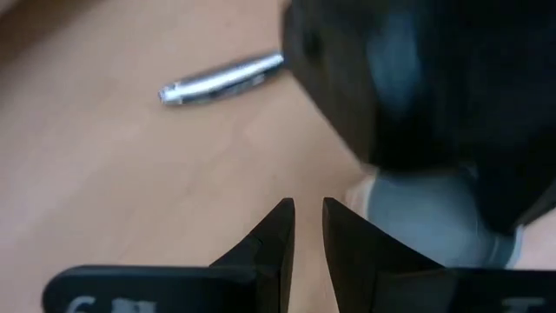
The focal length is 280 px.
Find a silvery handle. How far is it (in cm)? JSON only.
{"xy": [221, 80], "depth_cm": 18.7}
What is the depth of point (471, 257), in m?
0.124
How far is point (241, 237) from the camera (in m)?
0.164
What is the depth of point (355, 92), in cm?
4.6
